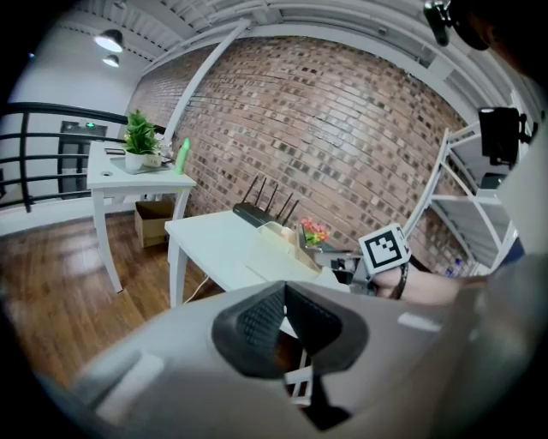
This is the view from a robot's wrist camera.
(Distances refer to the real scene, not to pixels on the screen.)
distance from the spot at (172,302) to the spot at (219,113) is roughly 1389 millimeters
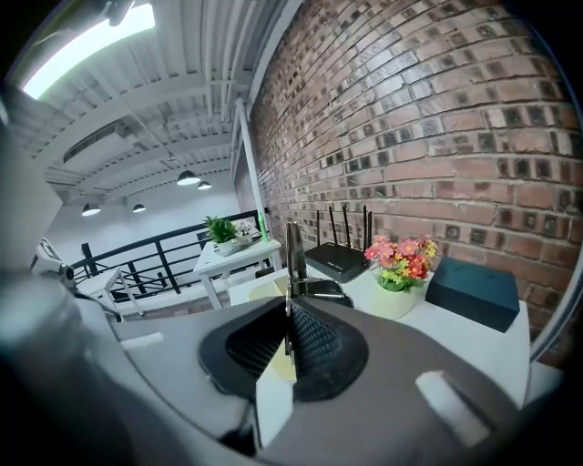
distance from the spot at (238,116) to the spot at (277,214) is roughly 1603 millimeters
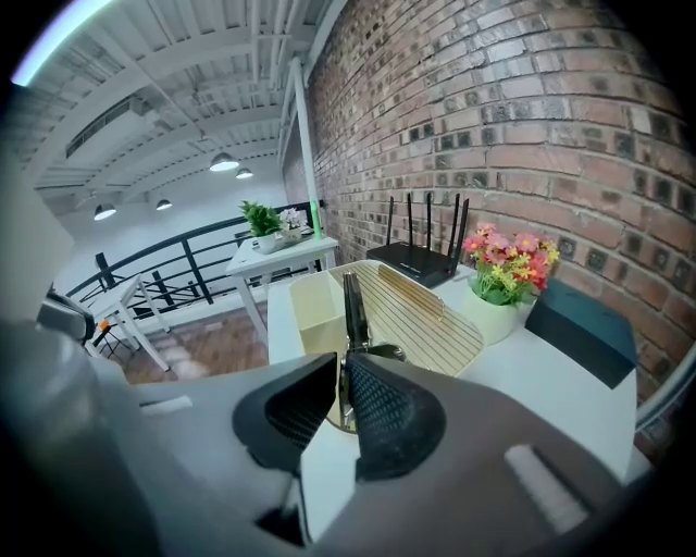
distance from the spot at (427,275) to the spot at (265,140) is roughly 4995 millimeters
